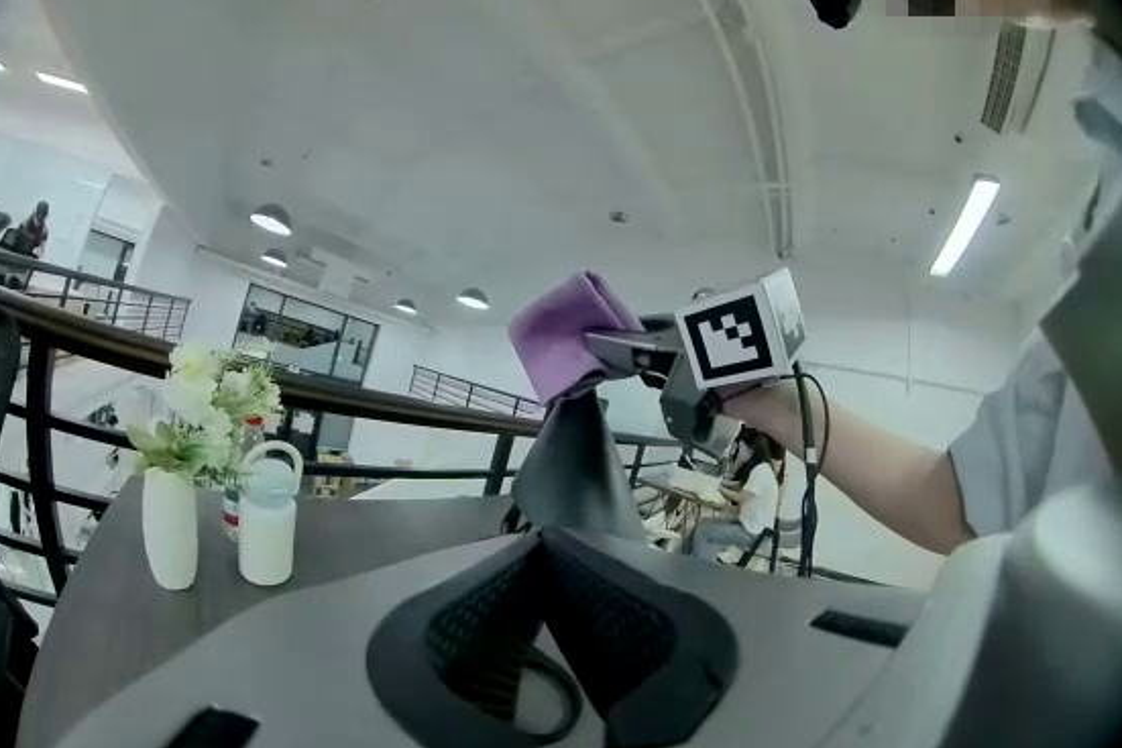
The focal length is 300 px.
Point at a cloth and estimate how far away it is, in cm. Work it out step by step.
Position in the image: (546, 333)
Edges: (525, 368), (622, 304)
Size in the image = √((622 - 525)² + (368 - 304)²) = 116 px
True size ≈ 12.9 cm
Depth = focal length × true size / size in the image = 300 × 12.9 / 116 = 33.4 cm
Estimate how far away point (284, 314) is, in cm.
510.7
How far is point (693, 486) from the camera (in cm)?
180.5
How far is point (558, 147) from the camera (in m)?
2.602
